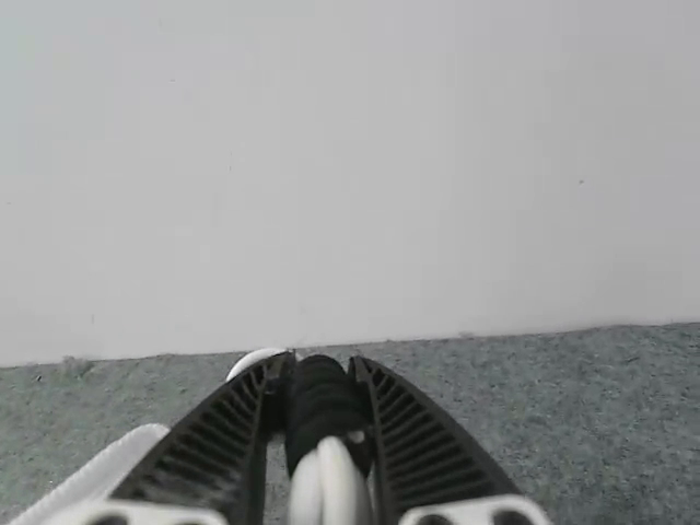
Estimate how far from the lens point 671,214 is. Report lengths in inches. About 16.2 in.
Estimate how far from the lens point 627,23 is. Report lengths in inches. About 13.6 in.
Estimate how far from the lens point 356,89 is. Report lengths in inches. About 15.4 in.
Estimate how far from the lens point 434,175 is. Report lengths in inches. About 16.5 in.
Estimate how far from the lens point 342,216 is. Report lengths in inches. About 17.6 in.
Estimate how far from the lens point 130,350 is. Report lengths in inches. About 22.3 in.
